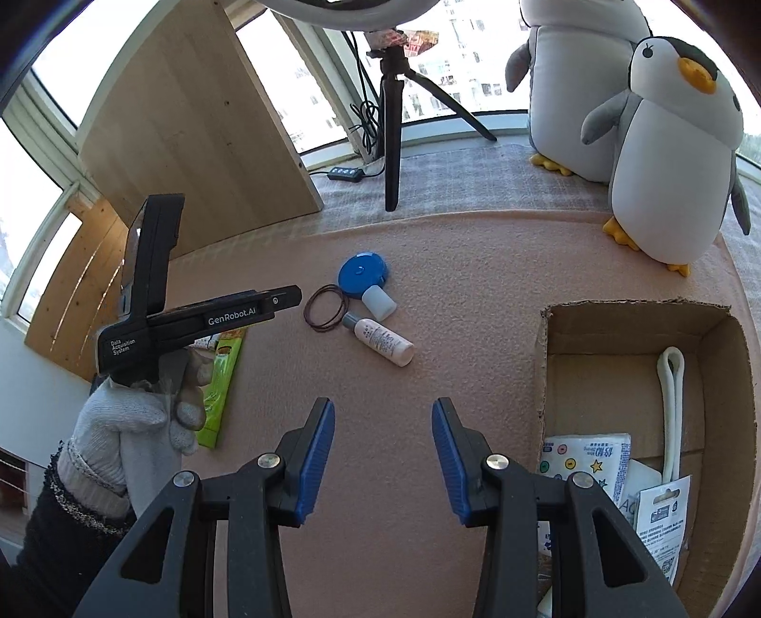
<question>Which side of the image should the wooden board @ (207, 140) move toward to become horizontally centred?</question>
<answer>right</answer>
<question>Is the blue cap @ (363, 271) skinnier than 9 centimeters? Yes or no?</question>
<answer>yes</answer>
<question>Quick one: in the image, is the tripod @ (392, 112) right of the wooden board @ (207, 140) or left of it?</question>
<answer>right</answer>
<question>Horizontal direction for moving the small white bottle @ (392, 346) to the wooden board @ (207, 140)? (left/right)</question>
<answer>left</answer>
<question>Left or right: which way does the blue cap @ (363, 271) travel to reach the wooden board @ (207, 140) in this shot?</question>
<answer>left</answer>
